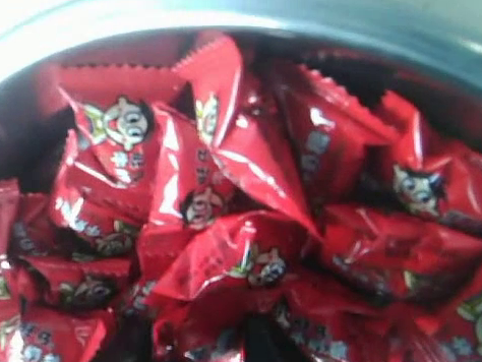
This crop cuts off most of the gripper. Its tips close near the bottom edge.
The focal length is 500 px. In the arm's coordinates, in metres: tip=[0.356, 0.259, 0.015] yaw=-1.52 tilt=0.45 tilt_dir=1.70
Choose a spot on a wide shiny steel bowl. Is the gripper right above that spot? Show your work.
Wide shiny steel bowl: at (461, 66)
Where the gripper would land: (209, 333)
Error right in the image ≈ 0.044 m
Error up in the image ≈ 0.068 m
Image right, in the arm's axes = (cos(yaw), sin(yaw)) = (cos(-1.52), sin(-1.52)) = (0.051, -0.999)
Image up, in the arm's axes = (-sin(yaw), cos(yaw)) = (0.999, 0.051)
Move = error right × image right + error up × image up = 0.044 × (0.051, -0.999) + 0.068 × (0.999, 0.051) = (0.070, -0.040) m
Target = tip + move = (0.356, 0.259) + (0.070, -0.040) = (0.426, 0.219) m
Distance to move = √(0.070² + (-0.040)²) = 0.081 m
Lined up (within 0.02 m)? 0.081 ≥ 0.02, so no
